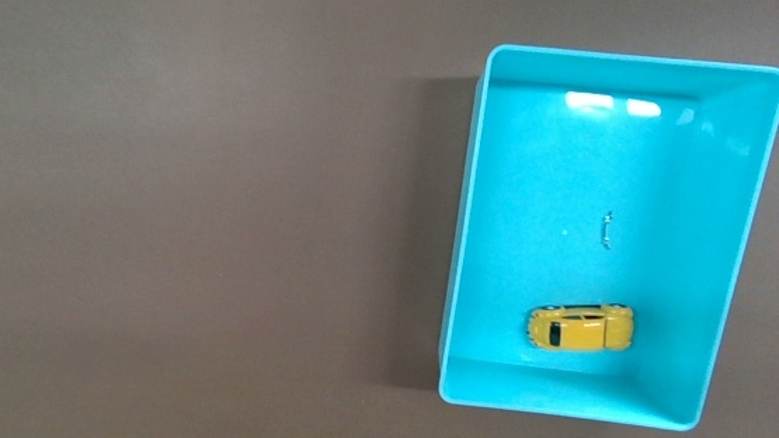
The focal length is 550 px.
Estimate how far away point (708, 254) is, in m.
0.50
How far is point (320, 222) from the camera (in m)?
0.59
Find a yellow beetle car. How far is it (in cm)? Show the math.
Position in the image: (559, 327)
Edge pixels: (528, 327), (633, 327)
Apparent size = 633 - 528 = 105 px
True size ≈ 10.6 cm
Distance from the camera = focal length · true size / apparent size = 550 · 10.6 / 105 = 55.5 cm
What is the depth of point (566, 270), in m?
0.58
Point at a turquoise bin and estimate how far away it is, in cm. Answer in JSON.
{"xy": [649, 146], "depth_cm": 54.9}
